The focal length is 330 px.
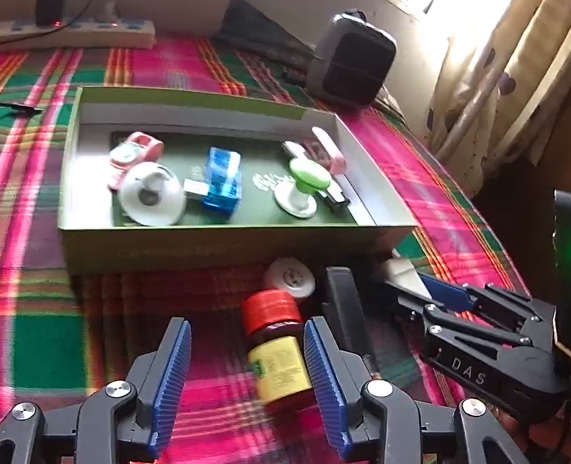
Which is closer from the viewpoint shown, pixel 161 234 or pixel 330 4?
pixel 161 234

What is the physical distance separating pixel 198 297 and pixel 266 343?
0.164ft

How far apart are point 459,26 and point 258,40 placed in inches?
17.21

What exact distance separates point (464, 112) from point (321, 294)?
1.938 feet

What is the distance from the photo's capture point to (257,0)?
1.511ft

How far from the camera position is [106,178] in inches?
7.48

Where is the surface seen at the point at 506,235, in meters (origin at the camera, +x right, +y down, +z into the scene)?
(0.733, 0.005, 0.899)

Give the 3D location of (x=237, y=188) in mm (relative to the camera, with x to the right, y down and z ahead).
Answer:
(-32, -29, 213)

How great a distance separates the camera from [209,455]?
116 mm

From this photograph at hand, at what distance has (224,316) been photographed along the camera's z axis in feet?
0.548

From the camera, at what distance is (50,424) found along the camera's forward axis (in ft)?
0.183

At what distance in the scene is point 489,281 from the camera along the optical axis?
0.319 metres

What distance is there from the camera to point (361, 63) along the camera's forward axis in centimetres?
40.8

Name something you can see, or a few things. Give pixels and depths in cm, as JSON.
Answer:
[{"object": "red-capped bottle", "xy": [277, 348], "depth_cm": 13.5}]

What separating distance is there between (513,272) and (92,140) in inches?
19.82

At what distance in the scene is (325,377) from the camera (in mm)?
88

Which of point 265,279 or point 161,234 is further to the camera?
point 265,279

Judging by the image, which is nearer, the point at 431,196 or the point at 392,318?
the point at 392,318
